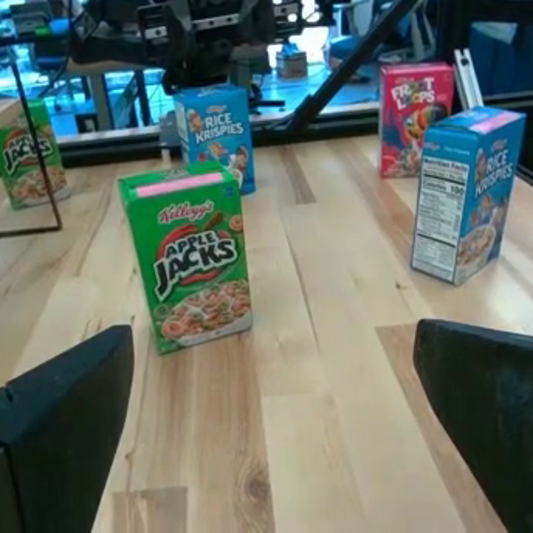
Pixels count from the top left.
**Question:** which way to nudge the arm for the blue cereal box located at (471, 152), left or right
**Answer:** Right.

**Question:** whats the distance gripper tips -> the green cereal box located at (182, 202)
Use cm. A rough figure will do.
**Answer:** Roughly 21 cm.

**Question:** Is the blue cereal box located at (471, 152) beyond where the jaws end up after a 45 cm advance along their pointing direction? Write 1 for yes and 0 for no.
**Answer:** 0

